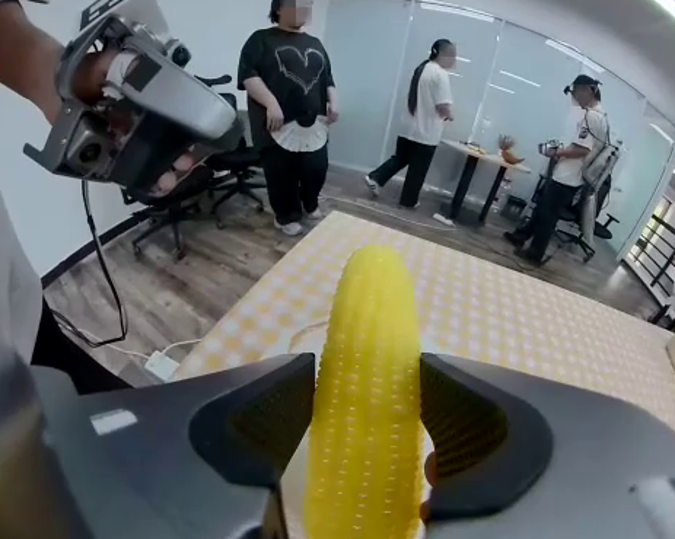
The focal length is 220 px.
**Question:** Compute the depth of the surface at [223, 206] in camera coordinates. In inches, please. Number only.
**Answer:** 70.4

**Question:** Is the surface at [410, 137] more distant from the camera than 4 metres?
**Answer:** No.

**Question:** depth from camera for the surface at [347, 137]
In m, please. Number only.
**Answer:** 2.714

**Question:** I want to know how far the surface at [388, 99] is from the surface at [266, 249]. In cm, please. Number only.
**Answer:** 236.7

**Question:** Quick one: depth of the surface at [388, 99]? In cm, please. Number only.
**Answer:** 220.1

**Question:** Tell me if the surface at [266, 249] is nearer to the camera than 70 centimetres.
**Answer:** No.

